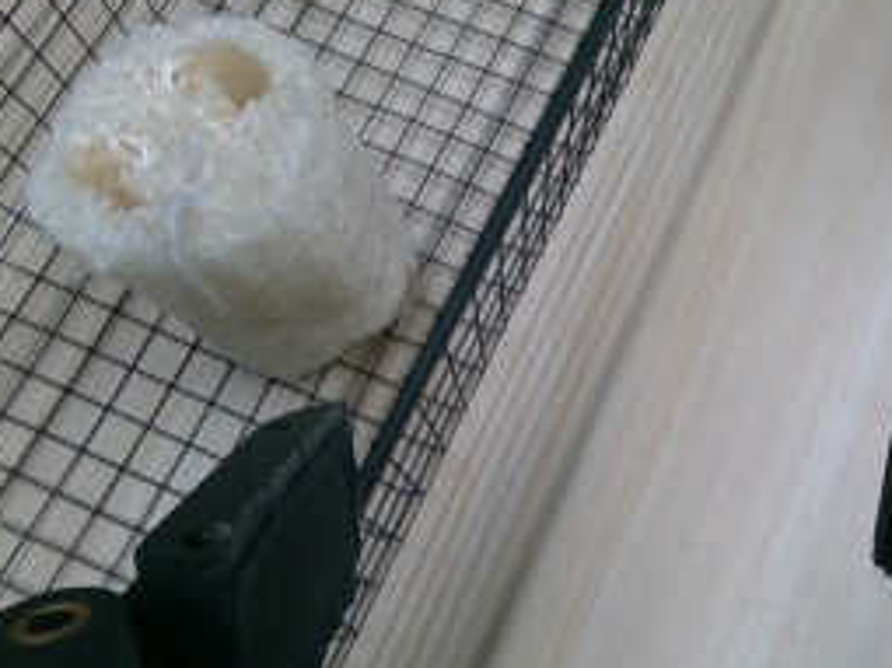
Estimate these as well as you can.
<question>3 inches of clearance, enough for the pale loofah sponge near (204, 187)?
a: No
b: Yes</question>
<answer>b</answer>
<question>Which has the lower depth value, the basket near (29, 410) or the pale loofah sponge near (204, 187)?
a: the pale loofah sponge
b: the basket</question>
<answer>a</answer>
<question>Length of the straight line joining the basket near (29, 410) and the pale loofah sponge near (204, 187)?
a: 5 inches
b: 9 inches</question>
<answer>a</answer>
